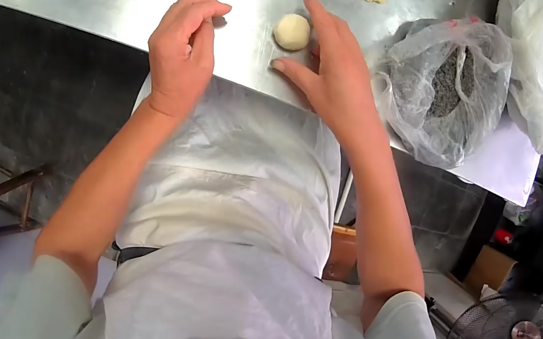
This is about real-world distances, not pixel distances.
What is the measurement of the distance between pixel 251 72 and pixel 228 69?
0.03m

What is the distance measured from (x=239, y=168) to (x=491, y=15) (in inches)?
22.71

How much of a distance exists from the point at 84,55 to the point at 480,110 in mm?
1283

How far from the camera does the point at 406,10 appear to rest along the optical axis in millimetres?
390

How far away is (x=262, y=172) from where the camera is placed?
0.48 m

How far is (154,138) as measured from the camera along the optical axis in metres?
0.31

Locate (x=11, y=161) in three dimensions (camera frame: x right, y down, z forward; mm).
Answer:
(-1122, 17, 968)

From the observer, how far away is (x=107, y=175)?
0.29 metres

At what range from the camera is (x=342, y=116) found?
12.16 inches

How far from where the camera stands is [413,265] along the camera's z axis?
34.1 centimetres

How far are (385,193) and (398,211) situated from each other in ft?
0.10

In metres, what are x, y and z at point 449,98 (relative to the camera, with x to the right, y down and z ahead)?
(0.277, -0.096, 0.400)

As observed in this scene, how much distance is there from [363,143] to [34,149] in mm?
1357

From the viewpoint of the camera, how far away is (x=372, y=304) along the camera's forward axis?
37.1 centimetres

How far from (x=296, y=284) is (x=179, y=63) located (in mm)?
264

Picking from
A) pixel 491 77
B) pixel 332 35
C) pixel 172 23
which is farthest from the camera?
pixel 491 77

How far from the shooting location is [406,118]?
0.40 meters

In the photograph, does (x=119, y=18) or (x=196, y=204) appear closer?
(x=119, y=18)

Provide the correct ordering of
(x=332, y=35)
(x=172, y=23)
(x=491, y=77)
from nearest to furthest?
(x=172, y=23) < (x=332, y=35) < (x=491, y=77)

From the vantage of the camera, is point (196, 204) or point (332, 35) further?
point (196, 204)

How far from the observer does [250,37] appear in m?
0.35

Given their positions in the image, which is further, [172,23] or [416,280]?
[416,280]

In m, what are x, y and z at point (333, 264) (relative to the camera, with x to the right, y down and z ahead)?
(0.154, 0.234, 0.710)
